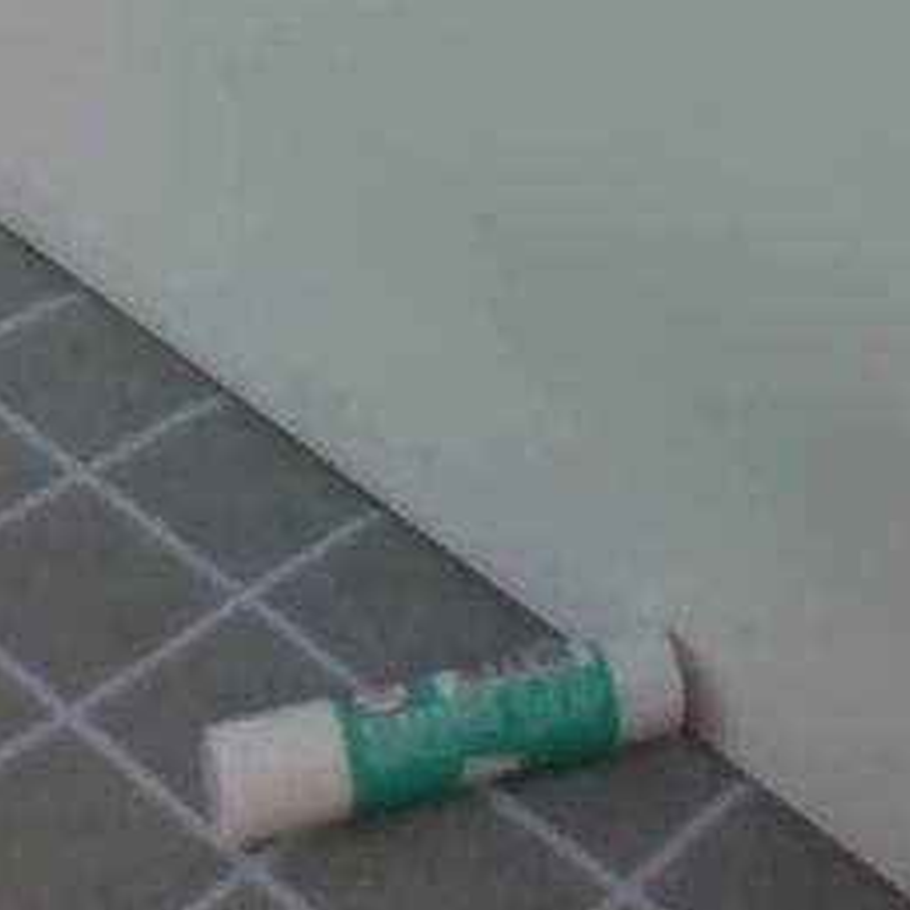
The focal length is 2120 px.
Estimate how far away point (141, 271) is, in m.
0.44
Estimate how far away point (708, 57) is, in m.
0.31
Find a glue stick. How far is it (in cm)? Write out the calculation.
Pixel: (446, 729)
Endpoints: (206, 791), (681, 672)
Size in the image = √((681 − 206)² + (791 − 672)²) = 490 px
True size ≈ 8.2 cm
Distance = focal length × true size ÷ size in the image = 2120 × 8.2 ÷ 490 = 35.5 cm
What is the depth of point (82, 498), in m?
0.40
